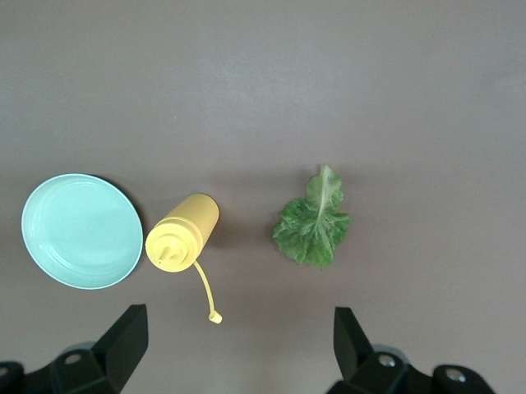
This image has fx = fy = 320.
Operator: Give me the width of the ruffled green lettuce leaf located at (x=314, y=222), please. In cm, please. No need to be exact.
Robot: 14 cm
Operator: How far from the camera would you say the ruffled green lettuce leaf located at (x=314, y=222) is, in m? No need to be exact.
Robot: 0.51 m
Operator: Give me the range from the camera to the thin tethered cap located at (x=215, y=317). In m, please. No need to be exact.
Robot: 0.34 m
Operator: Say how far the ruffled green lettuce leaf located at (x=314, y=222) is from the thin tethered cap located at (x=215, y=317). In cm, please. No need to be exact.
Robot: 24 cm
